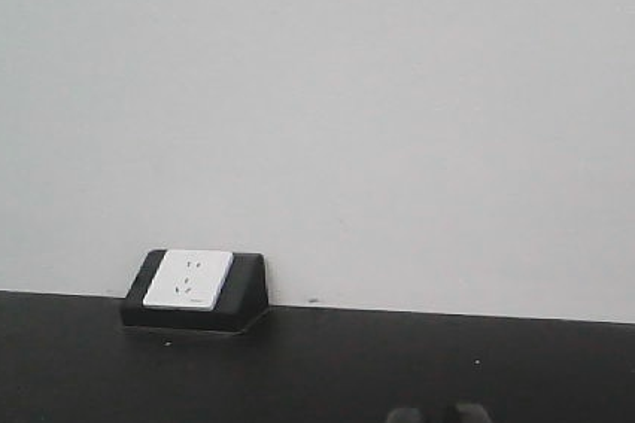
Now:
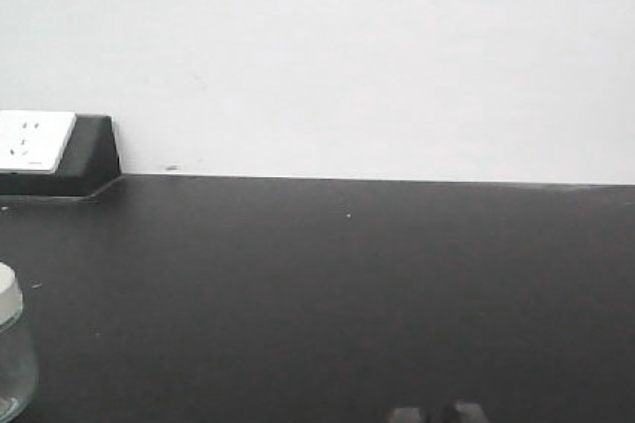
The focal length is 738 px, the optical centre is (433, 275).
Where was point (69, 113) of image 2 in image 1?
[227, 253]
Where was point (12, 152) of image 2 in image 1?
[177, 290]
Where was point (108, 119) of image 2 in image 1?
[260, 257]
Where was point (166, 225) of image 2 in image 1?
[308, 368]
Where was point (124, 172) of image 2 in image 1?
[271, 304]
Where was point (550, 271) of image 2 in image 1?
out of view
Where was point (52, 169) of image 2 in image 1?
[211, 306]
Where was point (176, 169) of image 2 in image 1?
[317, 301]
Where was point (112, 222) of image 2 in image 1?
[261, 363]
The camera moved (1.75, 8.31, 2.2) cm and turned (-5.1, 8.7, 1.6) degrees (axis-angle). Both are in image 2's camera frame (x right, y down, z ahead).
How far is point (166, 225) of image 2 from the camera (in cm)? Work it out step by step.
Same point in image 1: (308, 368)
Lens distortion: small
With the camera's turn undone = (308, 368) rotated by (5.1, -8.7, -1.6) degrees = (192, 309)
Shift in y = 309 - 225 = 84 px
Pixels from centre = 309 - 275 = 34 px
Depth = (focal length × move down - pixels from centre × move ahead) / shift = (738 × 8.31 - 34 × 2.2) / 84 = (6132.78 - 74.8) / 84 = 6057.98 / 84 = 72.1 cm
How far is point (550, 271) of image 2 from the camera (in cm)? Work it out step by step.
Same point in image 1: out of view, so can't triangulate
Depth by eye ≈ 64.5 cm
